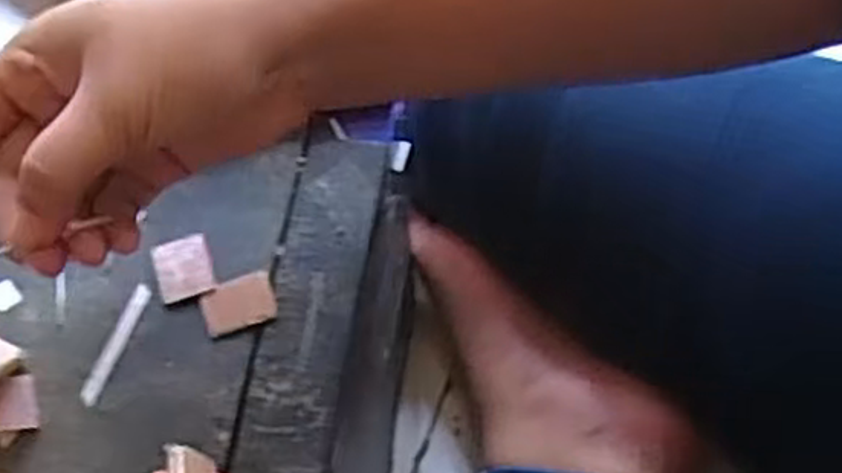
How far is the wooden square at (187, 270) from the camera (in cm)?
38.2
